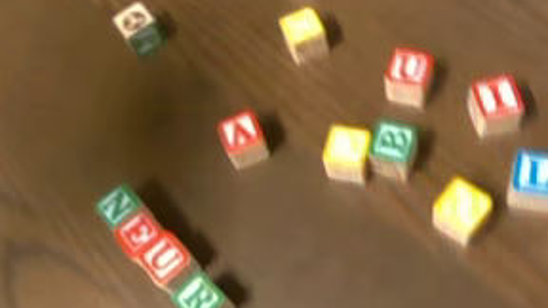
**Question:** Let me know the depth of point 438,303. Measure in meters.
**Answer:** 0.418 m

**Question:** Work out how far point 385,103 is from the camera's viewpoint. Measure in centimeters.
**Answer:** 49.5 cm

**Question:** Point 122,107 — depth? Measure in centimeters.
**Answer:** 54.9 cm

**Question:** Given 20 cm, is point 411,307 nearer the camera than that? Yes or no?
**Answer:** No

